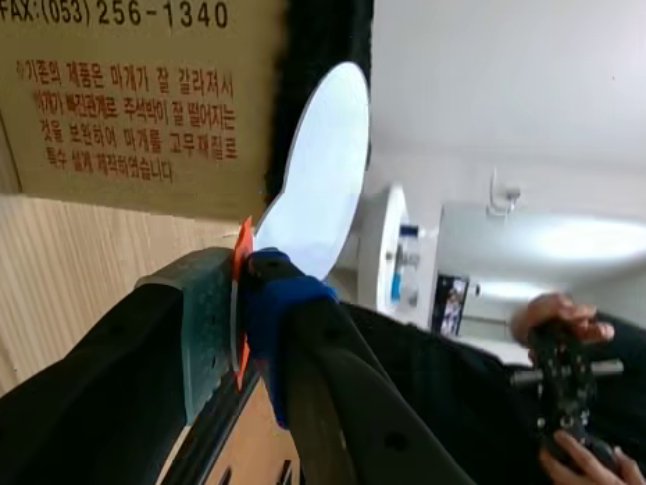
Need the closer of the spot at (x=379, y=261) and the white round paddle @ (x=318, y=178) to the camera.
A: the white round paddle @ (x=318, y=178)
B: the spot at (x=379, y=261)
A: the white round paddle @ (x=318, y=178)
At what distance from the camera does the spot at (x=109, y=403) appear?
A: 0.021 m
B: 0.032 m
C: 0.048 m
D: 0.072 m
D: 0.072 m
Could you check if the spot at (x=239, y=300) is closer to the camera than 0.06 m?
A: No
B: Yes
A: No
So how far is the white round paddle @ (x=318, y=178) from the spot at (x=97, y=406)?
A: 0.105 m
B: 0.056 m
A: 0.105 m
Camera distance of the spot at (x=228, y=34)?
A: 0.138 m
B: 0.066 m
A: 0.138 m
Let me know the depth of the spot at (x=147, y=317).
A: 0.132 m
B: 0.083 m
B: 0.083 m
